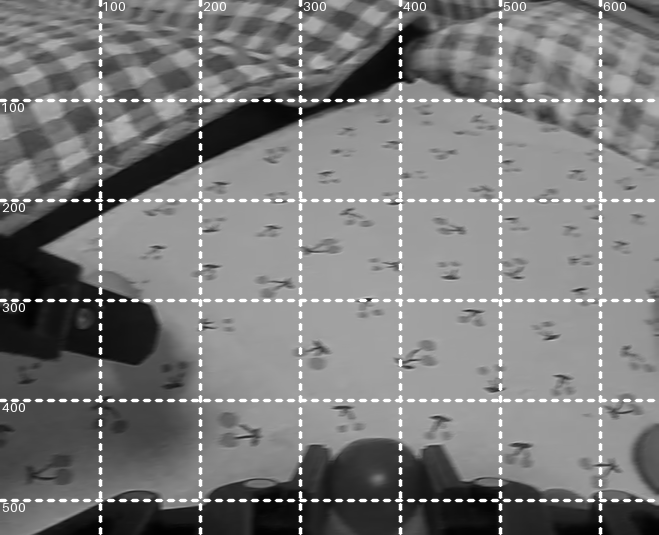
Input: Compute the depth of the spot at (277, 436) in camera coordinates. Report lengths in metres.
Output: 0.18
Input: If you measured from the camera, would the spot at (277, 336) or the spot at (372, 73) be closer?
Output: spot at (277, 336)
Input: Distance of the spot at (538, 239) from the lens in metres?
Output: 0.27
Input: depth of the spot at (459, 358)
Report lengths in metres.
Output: 0.21
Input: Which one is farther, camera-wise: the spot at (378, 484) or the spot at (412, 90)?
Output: spot at (412, 90)
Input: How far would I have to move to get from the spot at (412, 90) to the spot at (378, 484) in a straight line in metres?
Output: 0.34
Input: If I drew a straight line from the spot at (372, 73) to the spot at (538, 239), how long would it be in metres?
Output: 0.20
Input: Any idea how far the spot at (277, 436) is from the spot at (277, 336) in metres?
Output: 0.05
